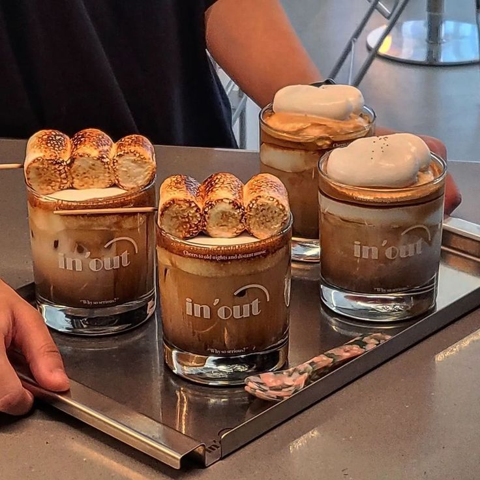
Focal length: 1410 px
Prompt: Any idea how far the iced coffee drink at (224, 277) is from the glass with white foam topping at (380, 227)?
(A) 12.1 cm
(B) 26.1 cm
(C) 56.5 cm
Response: A

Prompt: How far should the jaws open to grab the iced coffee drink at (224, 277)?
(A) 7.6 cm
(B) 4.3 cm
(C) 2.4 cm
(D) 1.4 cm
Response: A

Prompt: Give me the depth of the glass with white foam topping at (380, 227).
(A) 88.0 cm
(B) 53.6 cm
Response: A

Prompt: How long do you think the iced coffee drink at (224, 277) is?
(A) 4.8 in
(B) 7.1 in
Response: A

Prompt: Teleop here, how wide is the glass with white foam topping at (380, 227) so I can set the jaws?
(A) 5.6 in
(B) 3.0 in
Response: B

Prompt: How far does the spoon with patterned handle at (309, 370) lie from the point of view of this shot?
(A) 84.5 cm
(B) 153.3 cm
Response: A

